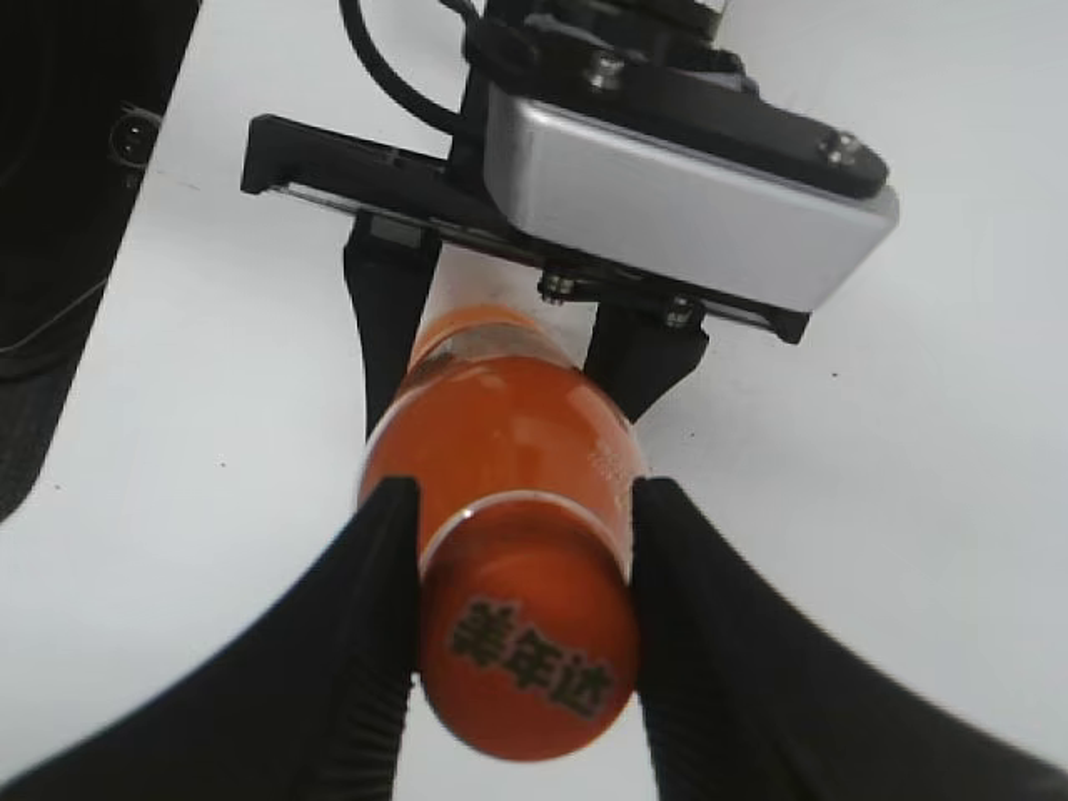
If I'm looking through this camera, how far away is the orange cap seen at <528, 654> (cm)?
10 centimetres.
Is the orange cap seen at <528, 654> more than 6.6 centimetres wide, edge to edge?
no
